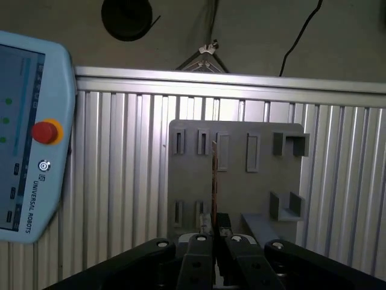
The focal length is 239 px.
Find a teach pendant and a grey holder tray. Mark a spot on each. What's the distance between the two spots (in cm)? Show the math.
Teach pendant: pixel (28, 138), depth: about 33.7 cm
Grey holder tray: pixel (193, 175), depth: about 36.7 cm
Difference in the image plane: about 24.2 cm
Depth difference = 36.7 - 33.7 = 3.0 cm
Distance = sqrt(difference in the image plane^2 + depth difference^2) = sqrt(24.2^2 + 3.0^2) = 24.4 cm
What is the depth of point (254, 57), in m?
1.136
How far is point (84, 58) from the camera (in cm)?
114.4
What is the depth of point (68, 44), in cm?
113.9
